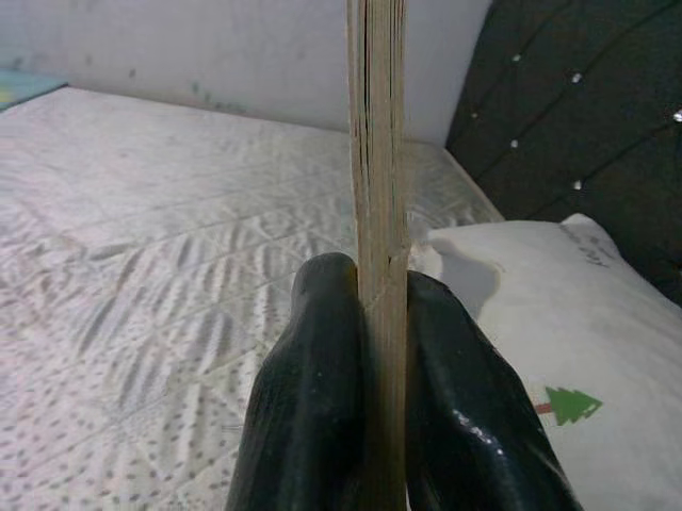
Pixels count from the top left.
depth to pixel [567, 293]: 54 centimetres
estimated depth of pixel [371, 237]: 8 centimetres
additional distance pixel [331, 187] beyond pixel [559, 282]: 49 centimetres
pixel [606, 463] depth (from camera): 39 centimetres
